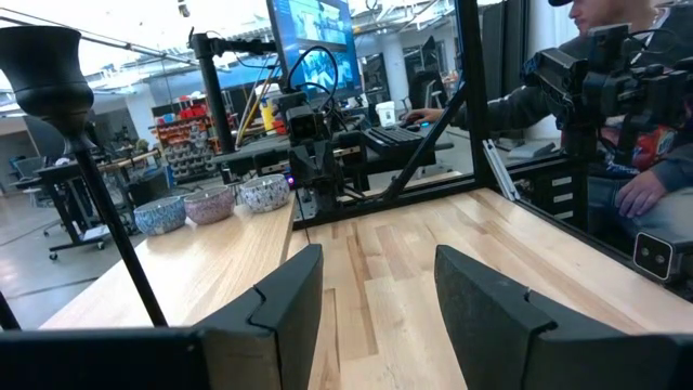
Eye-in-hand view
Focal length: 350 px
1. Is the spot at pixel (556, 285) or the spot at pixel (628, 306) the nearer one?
The spot at pixel (628, 306).
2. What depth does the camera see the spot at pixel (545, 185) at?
79.9 centimeters.
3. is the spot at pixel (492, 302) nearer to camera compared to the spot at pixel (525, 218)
Yes.
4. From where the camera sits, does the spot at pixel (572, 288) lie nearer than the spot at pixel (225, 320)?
No.
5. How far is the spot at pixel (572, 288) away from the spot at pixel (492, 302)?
41.2 centimeters.
